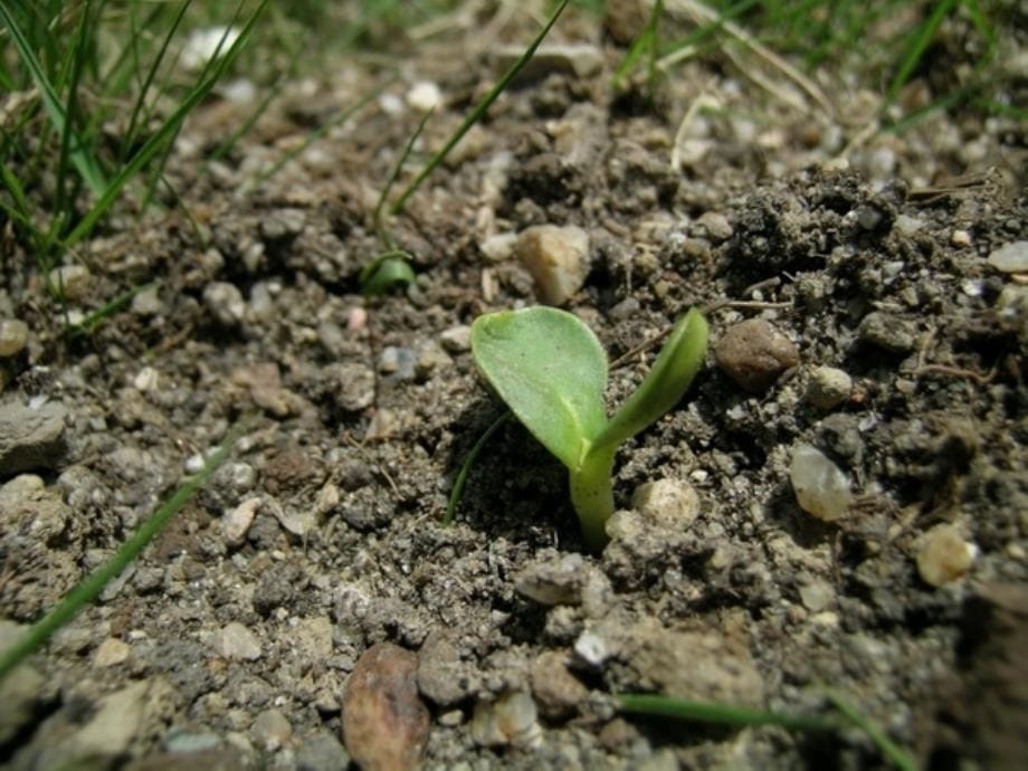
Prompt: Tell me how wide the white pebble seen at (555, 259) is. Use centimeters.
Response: 1.1 cm

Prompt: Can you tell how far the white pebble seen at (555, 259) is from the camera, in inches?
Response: 7.6 in

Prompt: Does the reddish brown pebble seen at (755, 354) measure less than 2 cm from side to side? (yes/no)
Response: yes

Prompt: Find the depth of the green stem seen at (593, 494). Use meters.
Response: 0.167 m

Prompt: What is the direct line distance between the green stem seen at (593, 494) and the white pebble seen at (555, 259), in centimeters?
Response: 4.1 cm

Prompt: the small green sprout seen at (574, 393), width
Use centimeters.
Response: 2.4 cm

